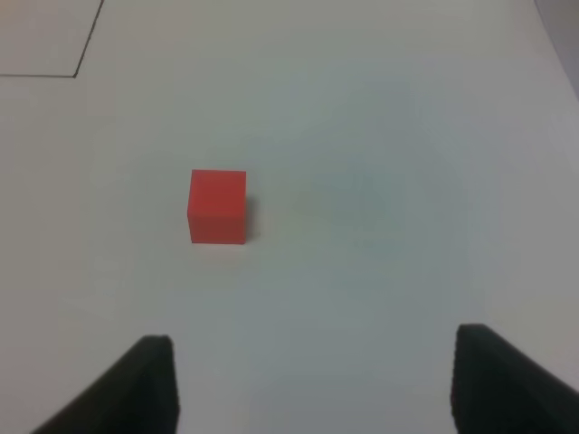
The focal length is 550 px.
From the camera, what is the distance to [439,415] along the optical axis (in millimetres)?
346

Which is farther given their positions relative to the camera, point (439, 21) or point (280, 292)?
point (439, 21)

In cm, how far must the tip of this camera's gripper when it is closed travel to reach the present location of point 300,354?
25.1

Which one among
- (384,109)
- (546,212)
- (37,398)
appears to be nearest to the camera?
(37,398)

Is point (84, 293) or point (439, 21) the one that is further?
point (439, 21)

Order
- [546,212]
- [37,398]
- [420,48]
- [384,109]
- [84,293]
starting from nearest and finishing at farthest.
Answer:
[37,398] → [84,293] → [546,212] → [384,109] → [420,48]

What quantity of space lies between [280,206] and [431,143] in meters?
0.158

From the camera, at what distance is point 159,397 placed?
12.1 centimetres

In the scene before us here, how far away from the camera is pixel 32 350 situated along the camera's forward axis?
1.157 feet

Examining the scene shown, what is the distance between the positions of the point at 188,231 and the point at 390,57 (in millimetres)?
295

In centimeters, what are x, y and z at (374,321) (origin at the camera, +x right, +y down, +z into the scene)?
(5.7, 7.2, 38.3)

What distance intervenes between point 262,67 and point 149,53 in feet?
0.367

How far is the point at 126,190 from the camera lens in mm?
438

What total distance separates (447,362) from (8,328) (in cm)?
28.8

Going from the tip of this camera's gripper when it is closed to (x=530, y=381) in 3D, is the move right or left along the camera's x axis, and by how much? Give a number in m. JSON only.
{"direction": "right", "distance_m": 0.039}

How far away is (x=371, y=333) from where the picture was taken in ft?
1.236

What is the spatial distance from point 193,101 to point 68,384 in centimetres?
27.3

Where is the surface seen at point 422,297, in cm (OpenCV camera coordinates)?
(9.4, 5.8, 39.7)

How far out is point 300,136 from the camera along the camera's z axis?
491mm

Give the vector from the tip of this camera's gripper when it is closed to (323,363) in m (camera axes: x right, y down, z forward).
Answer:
(0.018, 0.066, 0.241)

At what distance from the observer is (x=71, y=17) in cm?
57.3

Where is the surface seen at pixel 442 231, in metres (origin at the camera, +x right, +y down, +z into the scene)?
(0.119, 0.010, 0.436)

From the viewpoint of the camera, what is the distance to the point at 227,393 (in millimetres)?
344

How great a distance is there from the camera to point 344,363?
1.189 feet

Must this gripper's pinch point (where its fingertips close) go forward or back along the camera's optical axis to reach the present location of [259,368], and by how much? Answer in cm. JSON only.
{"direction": "forward", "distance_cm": 23.5}

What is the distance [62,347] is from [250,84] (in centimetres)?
29.3
